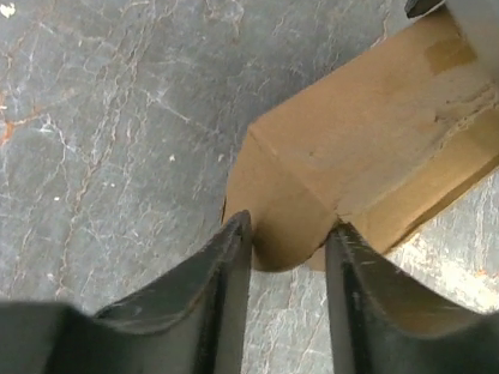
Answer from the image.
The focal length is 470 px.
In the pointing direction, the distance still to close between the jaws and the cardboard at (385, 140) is 0.6 inches.
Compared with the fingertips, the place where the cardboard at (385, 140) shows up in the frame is higher.
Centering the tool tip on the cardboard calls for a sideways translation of 1.2 inches right.
